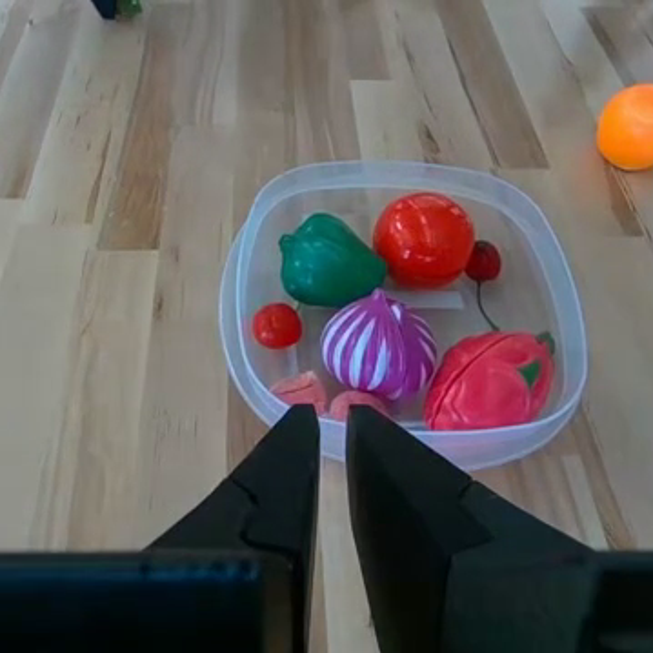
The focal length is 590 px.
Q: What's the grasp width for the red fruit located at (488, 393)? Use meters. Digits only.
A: 0.054
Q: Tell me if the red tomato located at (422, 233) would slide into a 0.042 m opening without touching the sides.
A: no
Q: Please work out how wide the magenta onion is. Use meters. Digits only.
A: 0.054
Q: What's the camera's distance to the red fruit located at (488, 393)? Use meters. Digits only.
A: 0.266
